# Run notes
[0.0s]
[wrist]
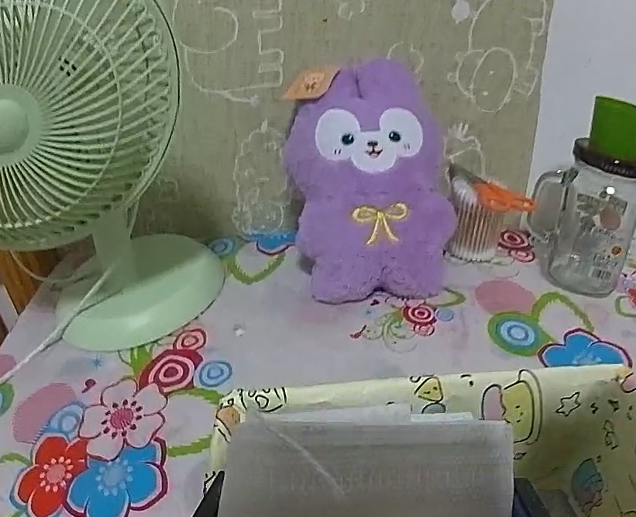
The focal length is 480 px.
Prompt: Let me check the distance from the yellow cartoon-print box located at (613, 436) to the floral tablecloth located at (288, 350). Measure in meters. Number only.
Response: 0.243

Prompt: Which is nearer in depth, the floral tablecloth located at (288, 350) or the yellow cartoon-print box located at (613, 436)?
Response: yellow cartoon-print box

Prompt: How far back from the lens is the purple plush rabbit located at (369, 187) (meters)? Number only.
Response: 0.384

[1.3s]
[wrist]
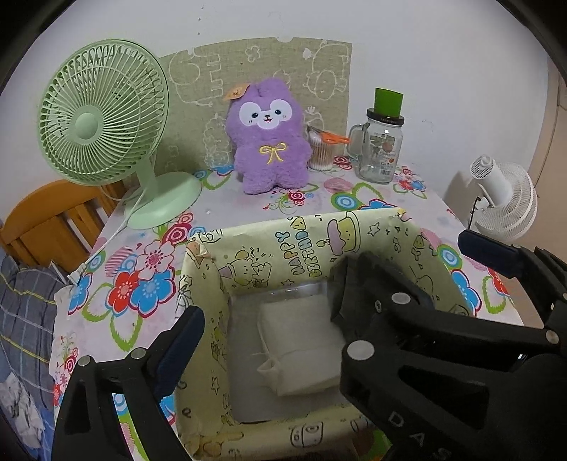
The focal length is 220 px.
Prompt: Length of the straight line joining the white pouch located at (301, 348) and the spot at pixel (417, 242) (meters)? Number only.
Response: 0.134

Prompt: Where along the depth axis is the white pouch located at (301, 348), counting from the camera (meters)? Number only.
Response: 0.169

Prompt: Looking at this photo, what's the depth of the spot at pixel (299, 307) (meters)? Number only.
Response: 0.198

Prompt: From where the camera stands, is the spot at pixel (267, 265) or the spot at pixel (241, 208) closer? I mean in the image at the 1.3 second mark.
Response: spot at pixel (267, 265)

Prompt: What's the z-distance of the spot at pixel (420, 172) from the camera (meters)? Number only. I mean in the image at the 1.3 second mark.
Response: 0.546

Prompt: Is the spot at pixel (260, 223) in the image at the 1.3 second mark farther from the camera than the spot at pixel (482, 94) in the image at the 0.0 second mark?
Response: no

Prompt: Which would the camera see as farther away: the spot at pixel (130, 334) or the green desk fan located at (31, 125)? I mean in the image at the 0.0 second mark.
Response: spot at pixel (130, 334)

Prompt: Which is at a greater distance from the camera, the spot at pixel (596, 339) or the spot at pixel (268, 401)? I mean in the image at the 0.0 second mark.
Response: spot at pixel (596, 339)

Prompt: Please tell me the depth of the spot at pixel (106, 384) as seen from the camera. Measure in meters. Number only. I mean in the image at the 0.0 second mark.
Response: 0.341

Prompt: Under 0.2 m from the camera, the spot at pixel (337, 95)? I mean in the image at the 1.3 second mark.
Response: no

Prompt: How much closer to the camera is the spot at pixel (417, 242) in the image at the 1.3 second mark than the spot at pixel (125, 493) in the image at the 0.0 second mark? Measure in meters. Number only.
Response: 0.091

